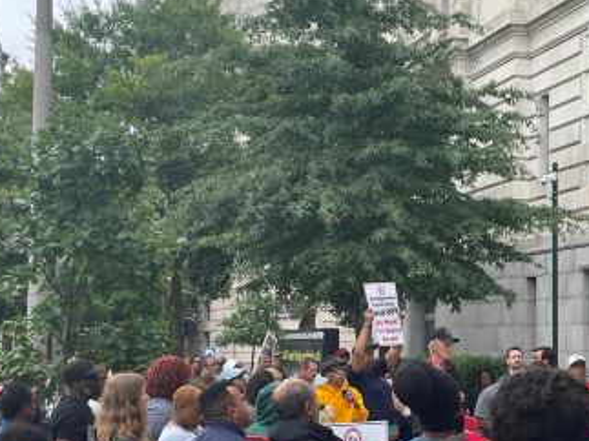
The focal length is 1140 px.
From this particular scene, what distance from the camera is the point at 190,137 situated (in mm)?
28331

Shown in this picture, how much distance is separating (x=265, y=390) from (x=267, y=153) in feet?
51.6

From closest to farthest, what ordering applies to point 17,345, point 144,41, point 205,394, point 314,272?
point 205,394 < point 17,345 < point 314,272 < point 144,41

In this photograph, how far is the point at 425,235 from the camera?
22409 millimetres

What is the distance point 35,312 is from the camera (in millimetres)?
12678

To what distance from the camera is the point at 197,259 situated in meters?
33.8

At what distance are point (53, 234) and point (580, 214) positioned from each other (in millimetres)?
15702

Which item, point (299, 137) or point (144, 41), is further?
point (144, 41)

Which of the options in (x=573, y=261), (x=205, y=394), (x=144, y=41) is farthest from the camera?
(x=144, y=41)

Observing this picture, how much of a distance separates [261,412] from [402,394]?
3.02 metres

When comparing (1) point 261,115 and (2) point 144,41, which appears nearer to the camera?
(1) point 261,115

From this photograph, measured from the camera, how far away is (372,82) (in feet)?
75.9

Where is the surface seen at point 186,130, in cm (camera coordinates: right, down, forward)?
(-249, -209, 2714)

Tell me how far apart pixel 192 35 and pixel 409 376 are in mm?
37095

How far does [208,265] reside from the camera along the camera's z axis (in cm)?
3417

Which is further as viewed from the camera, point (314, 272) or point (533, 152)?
point (533, 152)

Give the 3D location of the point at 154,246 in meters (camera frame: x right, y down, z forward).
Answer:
(-1.52, 0.30, 12.66)

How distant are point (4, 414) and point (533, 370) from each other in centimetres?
577

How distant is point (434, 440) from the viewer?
16.9 ft

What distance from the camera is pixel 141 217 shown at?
43.0 feet

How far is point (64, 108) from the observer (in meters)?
31.1

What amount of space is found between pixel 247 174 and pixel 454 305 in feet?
19.4

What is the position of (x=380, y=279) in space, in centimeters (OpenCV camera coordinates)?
(173, 120, 2294)
